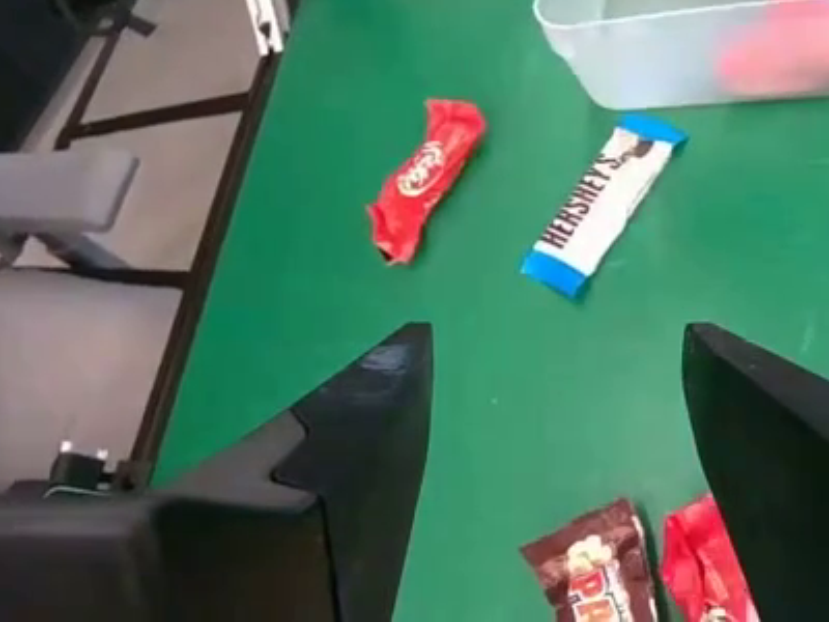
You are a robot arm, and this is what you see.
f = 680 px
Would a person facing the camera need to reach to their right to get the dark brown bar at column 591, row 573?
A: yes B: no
B
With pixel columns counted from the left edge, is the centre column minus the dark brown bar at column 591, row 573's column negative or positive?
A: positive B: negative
B
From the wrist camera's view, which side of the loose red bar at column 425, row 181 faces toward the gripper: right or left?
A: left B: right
B
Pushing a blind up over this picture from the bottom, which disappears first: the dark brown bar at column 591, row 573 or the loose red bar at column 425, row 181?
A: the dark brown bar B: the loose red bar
A
